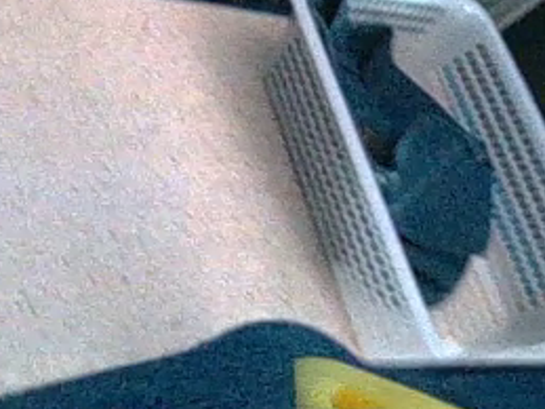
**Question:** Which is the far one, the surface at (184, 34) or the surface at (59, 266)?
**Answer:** surface at (184, 34)

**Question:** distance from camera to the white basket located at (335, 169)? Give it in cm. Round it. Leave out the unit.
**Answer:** 63

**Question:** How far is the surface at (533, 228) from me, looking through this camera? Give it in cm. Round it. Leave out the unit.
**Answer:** 76

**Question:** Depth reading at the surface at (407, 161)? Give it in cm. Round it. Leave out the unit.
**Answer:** 62

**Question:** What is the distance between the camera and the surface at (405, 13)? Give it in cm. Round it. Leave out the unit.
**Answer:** 75

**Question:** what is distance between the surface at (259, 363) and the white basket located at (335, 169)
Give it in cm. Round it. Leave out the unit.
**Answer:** 55

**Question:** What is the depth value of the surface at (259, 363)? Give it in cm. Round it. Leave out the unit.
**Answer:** 9

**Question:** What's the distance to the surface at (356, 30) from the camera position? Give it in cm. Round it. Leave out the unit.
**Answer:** 72

